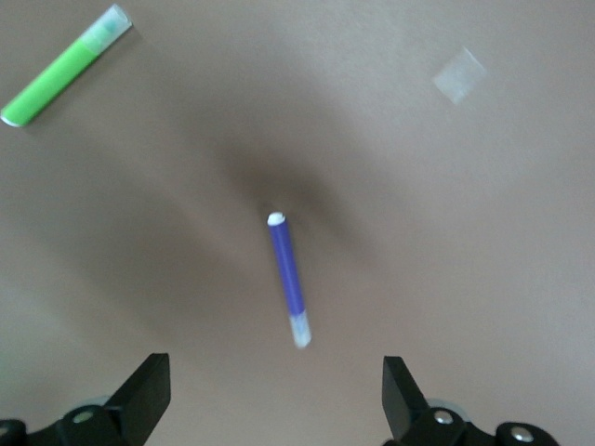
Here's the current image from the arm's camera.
Imagine looking back at the camera from the far side of the scene. Would the green pen @ (65, 66) be on your left or right compared to the purple pen @ (288, 277)? Format: JSON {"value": "right"}
Would moving the gripper right in the camera's view bring it closer to the green pen @ (65, 66)? Format: JSON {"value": "no"}
